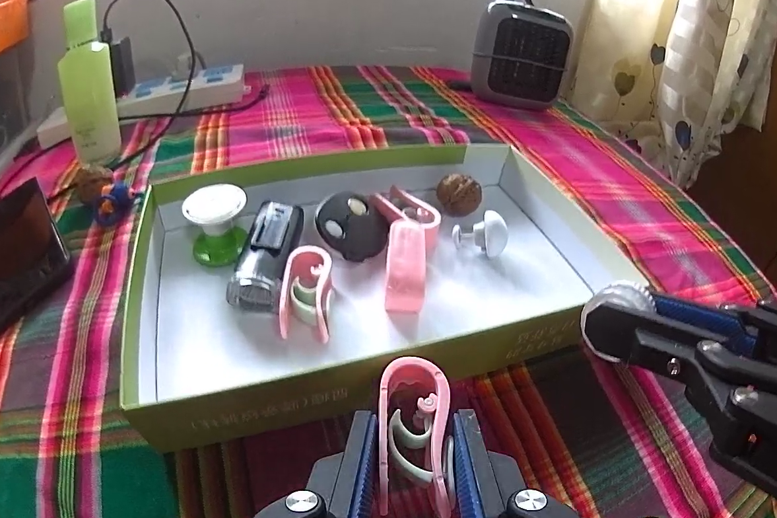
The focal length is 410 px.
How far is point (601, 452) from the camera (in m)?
0.163
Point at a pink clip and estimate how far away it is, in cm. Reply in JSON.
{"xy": [414, 432], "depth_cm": 12.4}
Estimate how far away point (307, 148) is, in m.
0.295
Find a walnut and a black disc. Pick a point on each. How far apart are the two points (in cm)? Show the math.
Walnut: pixel (459, 193), depth ≈ 23.8 cm
Black disc: pixel (351, 226), depth ≈ 20.5 cm
Gap in the image plane ≈ 6.6 cm
Depth gap = 23.8 - 20.5 = 3.3 cm
Total distance = √(gap in the image plane² + depth gap²) = √(6.6² + 3.3²) = 7.4 cm
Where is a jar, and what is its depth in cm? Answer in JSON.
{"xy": [625, 296], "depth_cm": 13.1}
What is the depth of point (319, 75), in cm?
43.1
